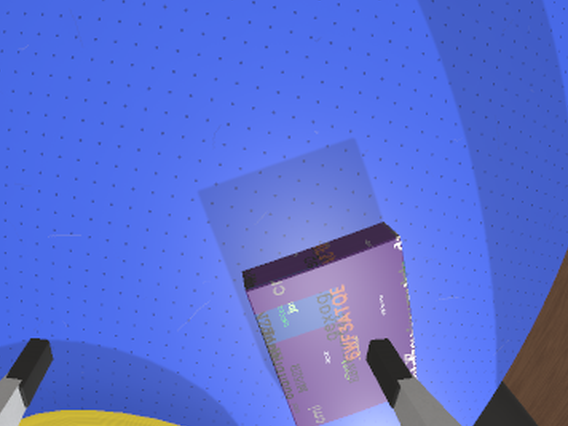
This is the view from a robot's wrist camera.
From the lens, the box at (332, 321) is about 21 centimeters away.
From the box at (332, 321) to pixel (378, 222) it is 6 centimeters.
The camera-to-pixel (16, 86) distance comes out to 17 centimeters.
